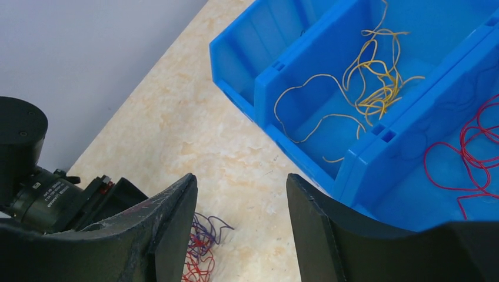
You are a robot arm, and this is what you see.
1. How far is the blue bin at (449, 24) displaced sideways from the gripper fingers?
22.3 cm right
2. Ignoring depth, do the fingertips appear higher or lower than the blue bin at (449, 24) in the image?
lower
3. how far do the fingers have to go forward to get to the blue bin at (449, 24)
19.5 cm
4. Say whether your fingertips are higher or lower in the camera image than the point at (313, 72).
lower
